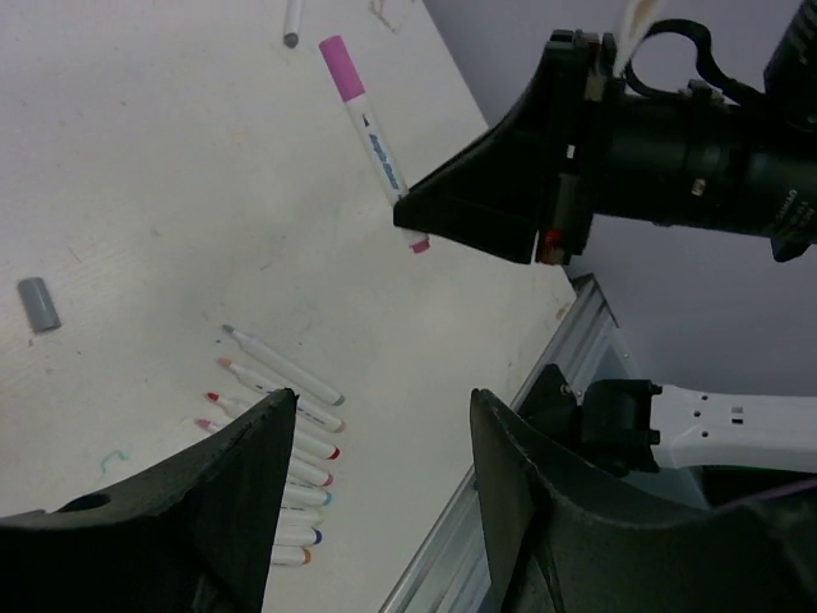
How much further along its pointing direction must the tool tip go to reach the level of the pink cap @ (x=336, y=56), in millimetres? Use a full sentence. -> Moving straight along its axis, the tool tip reaches the level of the pink cap @ (x=336, y=56) after 179 millimetres.
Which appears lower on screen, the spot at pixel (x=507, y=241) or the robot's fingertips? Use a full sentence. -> The robot's fingertips are lower in the image.
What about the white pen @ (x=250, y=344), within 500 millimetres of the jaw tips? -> Yes.
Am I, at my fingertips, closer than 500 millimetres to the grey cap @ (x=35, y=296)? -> Yes.
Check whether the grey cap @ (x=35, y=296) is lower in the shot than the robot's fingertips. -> No.
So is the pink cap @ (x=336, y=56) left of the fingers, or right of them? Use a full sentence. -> To reach the pink cap @ (x=336, y=56), the hand has to go left.
